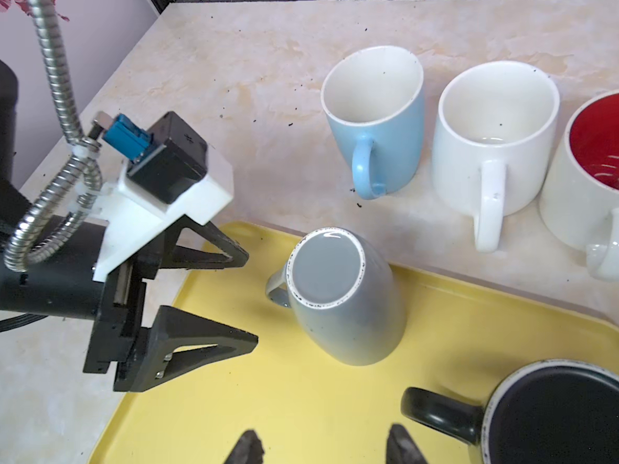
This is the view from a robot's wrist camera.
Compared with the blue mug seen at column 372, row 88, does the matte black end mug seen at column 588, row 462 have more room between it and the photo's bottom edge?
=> no
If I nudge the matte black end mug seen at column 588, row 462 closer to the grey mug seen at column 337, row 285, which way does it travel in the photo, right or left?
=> left
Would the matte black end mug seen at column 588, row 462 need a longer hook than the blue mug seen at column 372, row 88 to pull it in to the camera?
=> no
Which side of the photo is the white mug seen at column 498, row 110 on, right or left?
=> right
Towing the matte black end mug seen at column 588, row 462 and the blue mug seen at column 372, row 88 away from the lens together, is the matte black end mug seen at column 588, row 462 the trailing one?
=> yes
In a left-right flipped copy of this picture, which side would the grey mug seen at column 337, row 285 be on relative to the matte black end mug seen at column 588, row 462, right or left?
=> right
